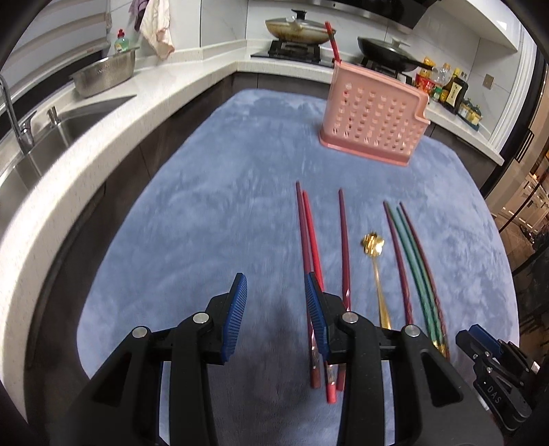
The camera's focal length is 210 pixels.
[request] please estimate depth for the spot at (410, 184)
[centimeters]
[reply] Depth: 31.0 centimeters.
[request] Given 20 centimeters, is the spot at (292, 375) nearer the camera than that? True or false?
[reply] True
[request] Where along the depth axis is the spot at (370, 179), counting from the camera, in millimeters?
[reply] 301 millimeters or so.
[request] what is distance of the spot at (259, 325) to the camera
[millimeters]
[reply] That's 170 millimeters.
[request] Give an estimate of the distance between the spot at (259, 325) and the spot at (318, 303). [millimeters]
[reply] ~102 millimeters
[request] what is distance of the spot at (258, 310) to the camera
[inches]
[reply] The depth is 7.0 inches.
